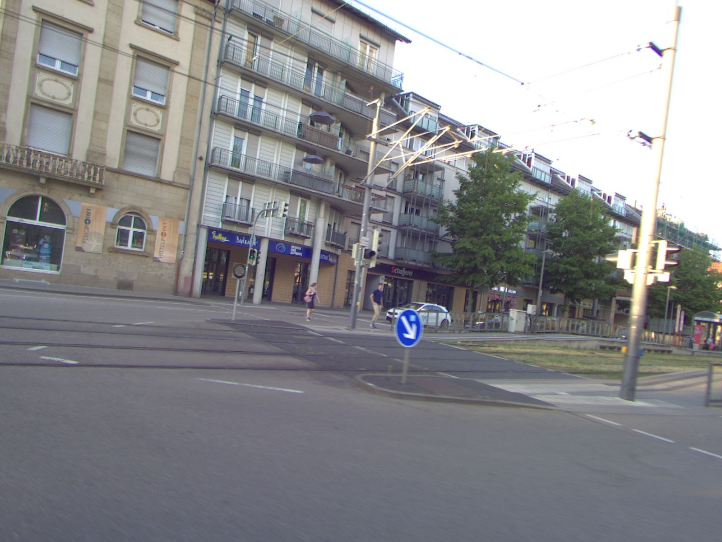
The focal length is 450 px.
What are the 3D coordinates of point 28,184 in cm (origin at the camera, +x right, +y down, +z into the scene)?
(-1481, -373, 1937)

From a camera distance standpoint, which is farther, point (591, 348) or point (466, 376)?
point (591, 348)

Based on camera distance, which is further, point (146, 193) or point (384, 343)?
point (146, 193)

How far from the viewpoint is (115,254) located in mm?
21499

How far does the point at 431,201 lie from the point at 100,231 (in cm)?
2556

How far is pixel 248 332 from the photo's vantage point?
12.2 m

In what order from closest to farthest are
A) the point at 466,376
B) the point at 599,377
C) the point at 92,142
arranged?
the point at 466,376
the point at 599,377
the point at 92,142

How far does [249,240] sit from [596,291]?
3520 centimetres

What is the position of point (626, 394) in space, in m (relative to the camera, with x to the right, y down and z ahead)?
(5.43, 2.43, 9.29)

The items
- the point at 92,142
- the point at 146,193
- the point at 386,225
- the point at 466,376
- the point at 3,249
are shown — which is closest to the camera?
the point at 466,376

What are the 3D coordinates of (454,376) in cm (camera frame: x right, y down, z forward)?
(197, 215, 945)

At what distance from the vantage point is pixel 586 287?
42930 millimetres

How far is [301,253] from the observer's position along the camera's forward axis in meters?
28.7

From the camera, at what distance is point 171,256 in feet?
75.8

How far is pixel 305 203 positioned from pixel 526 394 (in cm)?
2242

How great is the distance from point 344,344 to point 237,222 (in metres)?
15.3

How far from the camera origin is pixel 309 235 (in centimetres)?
2863

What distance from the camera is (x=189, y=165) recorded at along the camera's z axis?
23442 millimetres

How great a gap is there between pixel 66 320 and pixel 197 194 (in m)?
14.8

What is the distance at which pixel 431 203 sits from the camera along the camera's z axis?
38892 mm

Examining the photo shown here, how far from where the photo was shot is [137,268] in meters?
22.1

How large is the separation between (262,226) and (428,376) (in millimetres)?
19288
